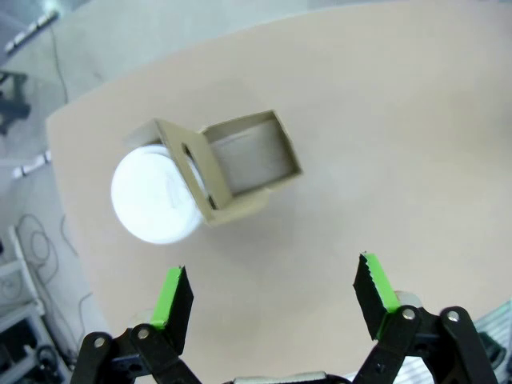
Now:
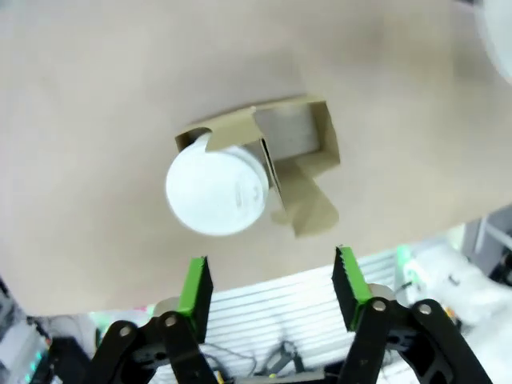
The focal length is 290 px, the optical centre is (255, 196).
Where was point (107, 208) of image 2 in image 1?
[304, 284]
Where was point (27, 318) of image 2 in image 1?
out of view
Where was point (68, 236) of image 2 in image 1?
[247, 318]
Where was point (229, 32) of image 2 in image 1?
[418, 110]
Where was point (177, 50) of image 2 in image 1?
[379, 126]
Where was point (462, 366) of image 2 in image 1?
on the gripper
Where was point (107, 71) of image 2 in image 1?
[312, 142]
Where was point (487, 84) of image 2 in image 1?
out of view
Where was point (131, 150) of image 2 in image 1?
[338, 223]
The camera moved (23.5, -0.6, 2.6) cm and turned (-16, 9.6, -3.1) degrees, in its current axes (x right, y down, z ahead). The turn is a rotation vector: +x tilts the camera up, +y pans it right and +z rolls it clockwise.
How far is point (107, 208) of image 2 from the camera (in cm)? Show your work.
Match in image 1: (304, 284)
Lens distortion: too large to triangulate
Estimated depth ≈ 42.5 cm
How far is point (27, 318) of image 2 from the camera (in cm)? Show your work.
Match in image 1: out of view, so can't triangulate
Estimated depth ≈ 155.1 cm
